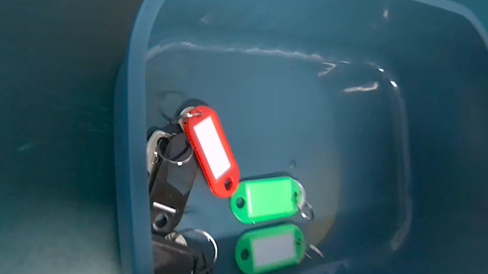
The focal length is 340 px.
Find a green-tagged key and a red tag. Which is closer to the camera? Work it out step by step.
Green-tagged key: at (271, 247), depth ~ 19.4 cm
Red tag: at (203, 128), depth ~ 17.1 cm
Comparison: 17.1 < 19.4
Closer: red tag
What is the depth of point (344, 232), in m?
0.229
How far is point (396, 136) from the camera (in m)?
0.260
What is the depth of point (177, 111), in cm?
17.4
